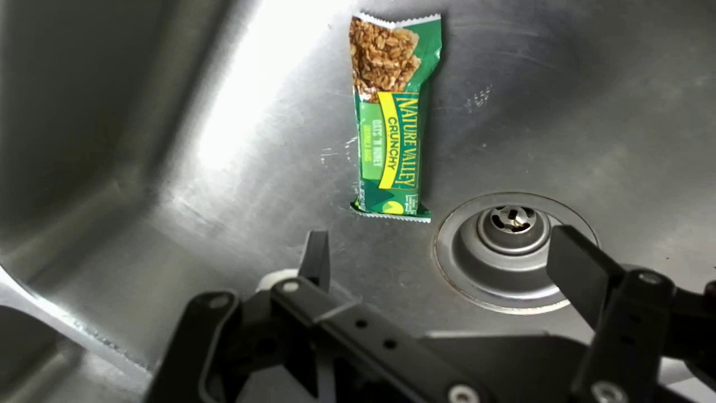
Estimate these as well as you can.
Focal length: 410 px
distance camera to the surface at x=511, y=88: 23.4 centimetres
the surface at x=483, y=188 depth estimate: 27.9 centimetres
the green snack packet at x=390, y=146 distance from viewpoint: 25.1 centimetres
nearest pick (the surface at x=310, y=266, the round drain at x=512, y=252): The surface at x=310, y=266
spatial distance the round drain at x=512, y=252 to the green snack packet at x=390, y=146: 15.8 centimetres
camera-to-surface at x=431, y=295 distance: 35.2 centimetres
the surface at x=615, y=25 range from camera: 20.4 centimetres
